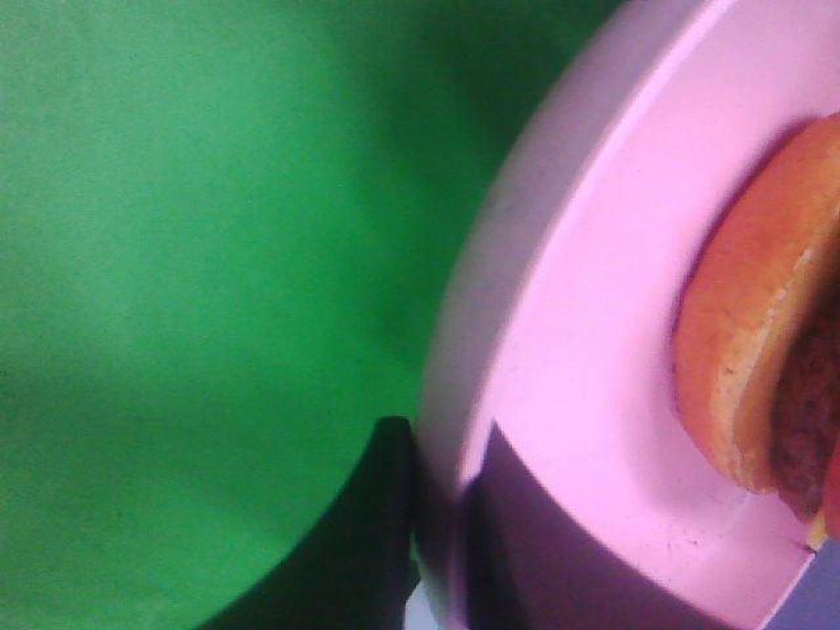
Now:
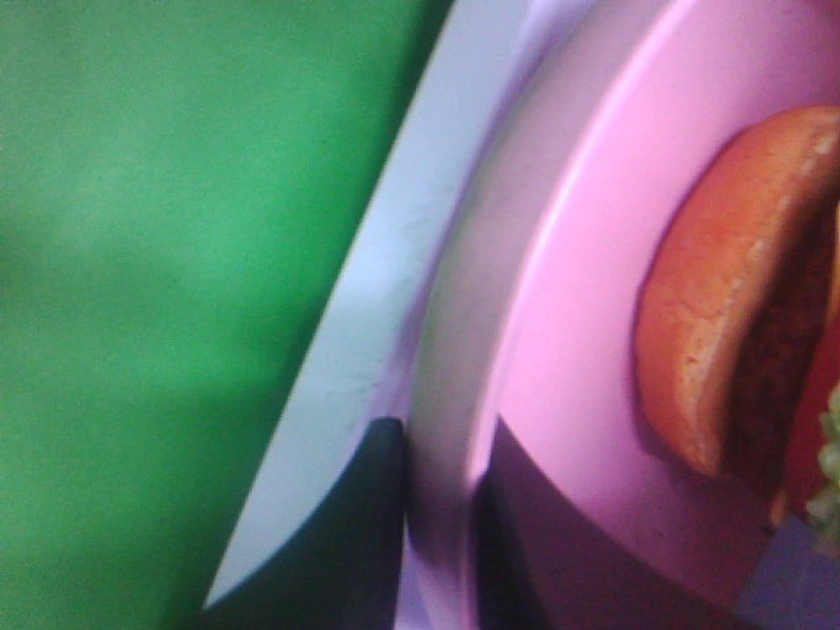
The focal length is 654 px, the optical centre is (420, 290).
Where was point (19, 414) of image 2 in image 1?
hidden
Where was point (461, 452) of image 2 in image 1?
moved
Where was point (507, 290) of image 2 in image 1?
moved
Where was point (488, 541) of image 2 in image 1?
on the gripper
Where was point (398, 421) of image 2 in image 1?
on the gripper
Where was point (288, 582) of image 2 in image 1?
on the gripper
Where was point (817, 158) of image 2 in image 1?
out of view
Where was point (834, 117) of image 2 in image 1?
out of view
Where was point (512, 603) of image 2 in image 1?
on the gripper
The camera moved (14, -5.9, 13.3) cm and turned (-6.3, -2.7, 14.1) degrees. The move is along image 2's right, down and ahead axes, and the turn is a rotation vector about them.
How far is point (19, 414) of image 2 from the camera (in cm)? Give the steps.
Same point in image 1: hidden, so can't triangulate
Depth by eye ≈ 14.6 cm
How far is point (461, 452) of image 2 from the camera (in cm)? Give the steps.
Same point in image 1: it moved, so can't triangulate
Depth by eye ≈ 9.0 cm
